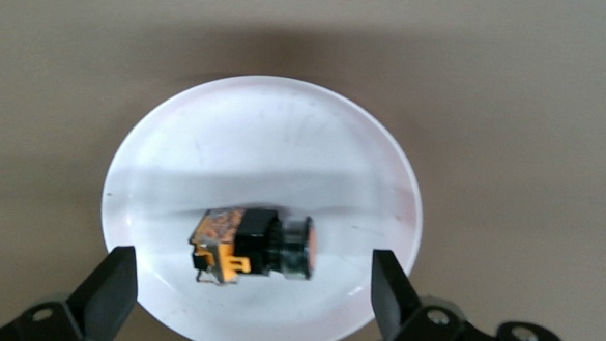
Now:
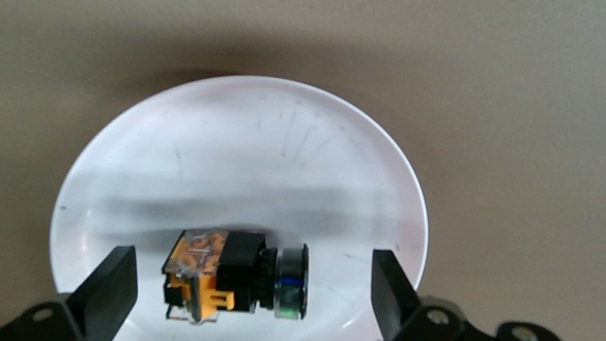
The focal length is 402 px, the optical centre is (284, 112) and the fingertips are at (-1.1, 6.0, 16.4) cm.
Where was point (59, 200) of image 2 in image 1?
[105, 188]
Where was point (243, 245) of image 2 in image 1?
[257, 219]
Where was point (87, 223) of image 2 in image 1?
[130, 205]
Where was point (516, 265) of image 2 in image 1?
[511, 232]
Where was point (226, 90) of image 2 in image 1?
[231, 89]
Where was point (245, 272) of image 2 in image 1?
[257, 241]
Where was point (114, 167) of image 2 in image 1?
[146, 159]
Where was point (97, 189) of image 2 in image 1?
[135, 177]
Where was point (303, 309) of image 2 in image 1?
[307, 271]
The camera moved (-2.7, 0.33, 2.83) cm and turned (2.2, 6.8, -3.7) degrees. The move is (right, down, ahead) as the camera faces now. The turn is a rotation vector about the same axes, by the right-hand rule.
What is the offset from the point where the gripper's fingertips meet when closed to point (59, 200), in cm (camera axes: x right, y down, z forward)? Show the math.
Match in image 1: (105, 188)
Lens distortion: small
With the camera's turn undone = (105, 188) rotated by (-2.2, -6.8, 3.7) degrees = (37, 195)
Parallax in x = 37 - 59 = -22 px
Pixels from centre = 37 - 284 = -247 px
Depth = (focal length * move right - pixels from centre * move ahead) / parallax = (402 * (-2.7) - (-247) * 2.83) / (-22) = (-1085.4 - (-699.01)) / (-22) = -386.39 / (-22) = 17.6 cm
Right of the camera = (x - centre x) * depth / focal length = (59 - 284) * 17.6 / 402 = -9.9 cm
Down from the camera = (y - centre y) * depth / focal length = (200 - 112) * 17.6 / 402 = 3.9 cm
From the fingertips = (right, down, depth) - fingertips = (-9.9, 3.9, 17.6) - (-1.1, 6.0, 16.4) = (-8.8, -2.1, 1.2) cm
Would closing now pinch that exact spot? no
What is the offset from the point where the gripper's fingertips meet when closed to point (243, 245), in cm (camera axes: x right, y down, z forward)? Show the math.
Match in image 1: (257, 219)
Lens distortion: small
With the camera's turn undone = (257, 219) rotated by (-2.2, -6.8, 3.7) degrees = (200, 234)
Parallax in x = 200 - 243 = -43 px
Pixels from centre = 200 - 284 = -84 px
Depth = (focal length * move right - pixels from centre * move ahead) / parallax = (402 * (-2.7) - (-84) * 2.83) / (-43) = (-1085.4 - (-237.72)) / (-43) = -847.68 / (-43) = 19.7 cm
Right of the camera = (x - centre x) * depth / focal length = (243 - 284) * 19.7 / 402 = -2.0 cm
Down from the camera = (y - centre y) * depth / focal length = (245 - 112) * 19.7 / 402 = 6.5 cm
From the fingertips = (right, down, depth) - fingertips = (-2.0, 6.5, 19.7) - (-1.1, 6.0, 16.4) = (-0.9, 0.5, 3.3) cm
Would closing now pinch that exact spot? no
